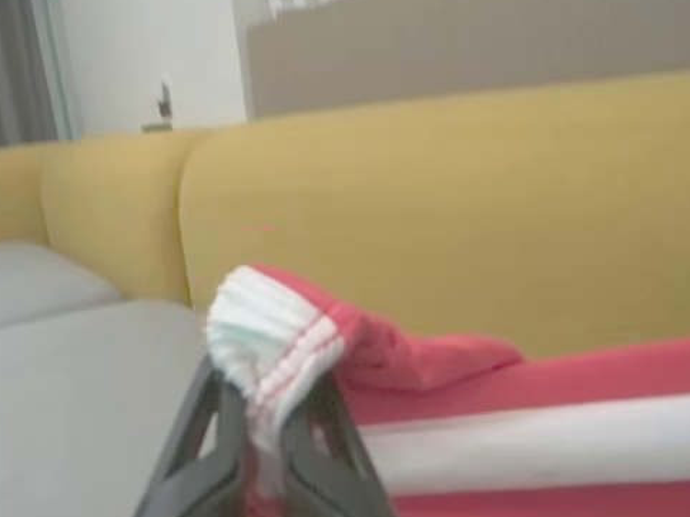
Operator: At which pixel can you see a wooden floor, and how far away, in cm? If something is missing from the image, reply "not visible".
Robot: not visible
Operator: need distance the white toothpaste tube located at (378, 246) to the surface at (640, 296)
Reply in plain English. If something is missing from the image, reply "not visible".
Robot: not visible
Operator: depth from camera for the yellow backrest located at (563, 201)
Reply in plain English. If something is missing from the image, reply "not visible".
Robot: The camera sees the yellow backrest located at (563, 201) at a depth of 66.9 cm.
